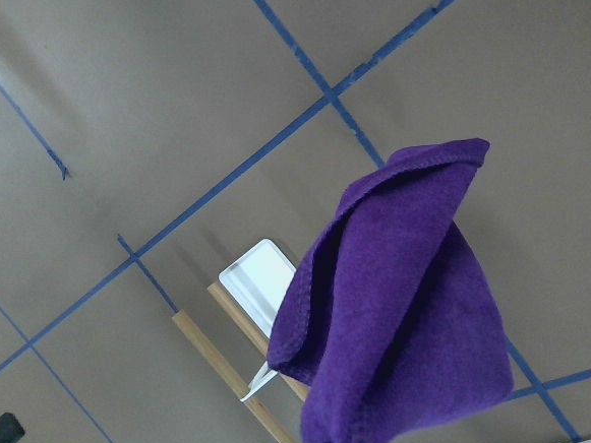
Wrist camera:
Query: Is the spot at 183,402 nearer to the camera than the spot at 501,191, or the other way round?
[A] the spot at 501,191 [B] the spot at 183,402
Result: A
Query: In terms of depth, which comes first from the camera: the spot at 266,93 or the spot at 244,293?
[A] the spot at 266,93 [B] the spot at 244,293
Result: A
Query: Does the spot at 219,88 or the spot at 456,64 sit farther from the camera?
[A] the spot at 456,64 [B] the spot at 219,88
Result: B
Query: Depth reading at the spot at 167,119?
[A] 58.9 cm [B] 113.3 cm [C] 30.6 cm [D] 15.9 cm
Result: A
